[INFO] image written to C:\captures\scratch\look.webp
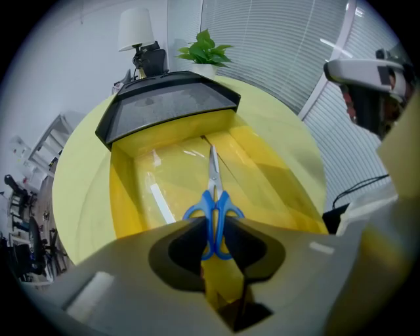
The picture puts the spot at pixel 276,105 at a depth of 35.2 centimetres.
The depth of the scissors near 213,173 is 14.1 centimetres.
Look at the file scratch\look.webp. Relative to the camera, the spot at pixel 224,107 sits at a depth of 14.1 centimetres.
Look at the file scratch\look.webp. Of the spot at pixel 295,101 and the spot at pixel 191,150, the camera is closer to the spot at pixel 191,150.
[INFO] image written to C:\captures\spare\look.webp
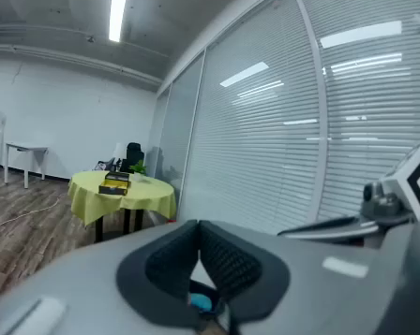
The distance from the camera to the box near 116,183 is 105.1 centimetres.
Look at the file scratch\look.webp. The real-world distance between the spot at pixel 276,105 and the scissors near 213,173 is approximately 45.5 centimetres.
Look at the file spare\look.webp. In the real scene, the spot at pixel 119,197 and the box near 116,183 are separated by 27.9 centimetres, point to point.
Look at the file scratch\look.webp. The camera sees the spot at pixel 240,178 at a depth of 14.6 centimetres.
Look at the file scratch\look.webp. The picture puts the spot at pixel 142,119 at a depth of 11.3 centimetres.
